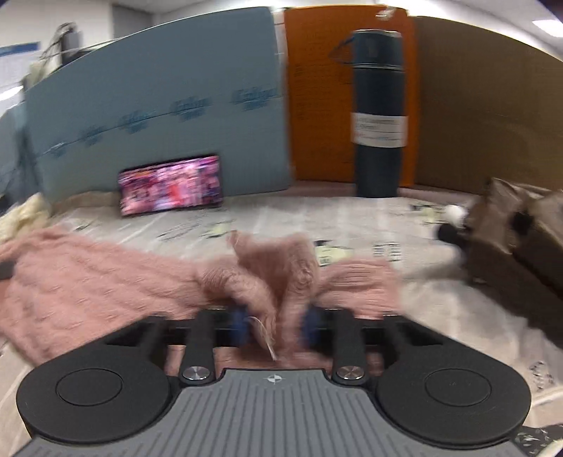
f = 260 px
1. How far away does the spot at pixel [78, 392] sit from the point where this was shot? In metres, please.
~0.041 m
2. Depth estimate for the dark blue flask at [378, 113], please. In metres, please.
~0.266 m
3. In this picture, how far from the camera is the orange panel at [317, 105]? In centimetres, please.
~33.2 cm
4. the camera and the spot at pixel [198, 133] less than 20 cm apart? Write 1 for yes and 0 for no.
0
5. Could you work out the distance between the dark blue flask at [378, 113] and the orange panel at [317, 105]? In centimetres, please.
~9.8 cm
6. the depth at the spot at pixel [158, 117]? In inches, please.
~13.1 in
